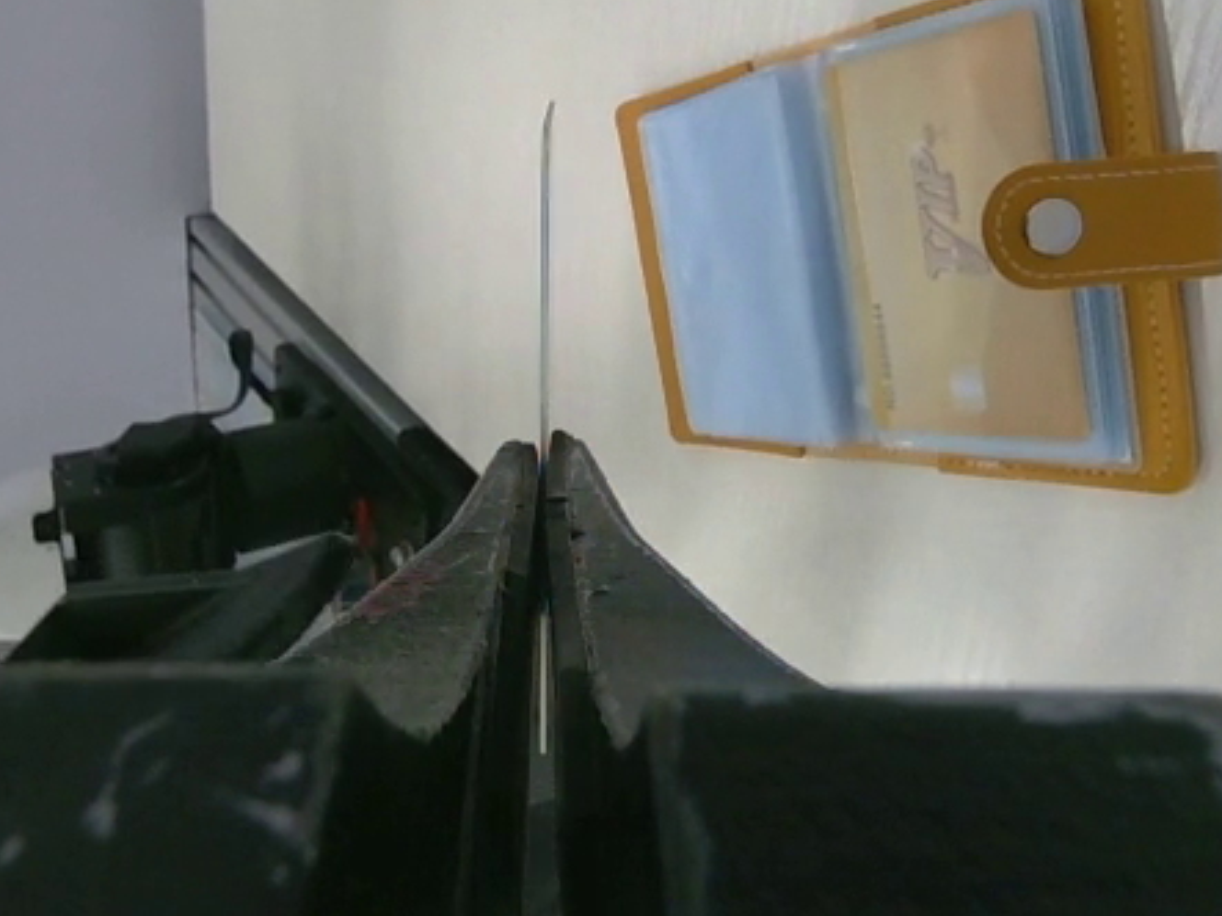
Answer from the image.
To tow the card holder at pixel (919, 227) toward the nearer side edge of the picture, do you pull it right? -> yes
A person stands in front of the camera, facing it. Which of their hands, left or right, is nearer to the card holder at pixel (919, 227)? -> left
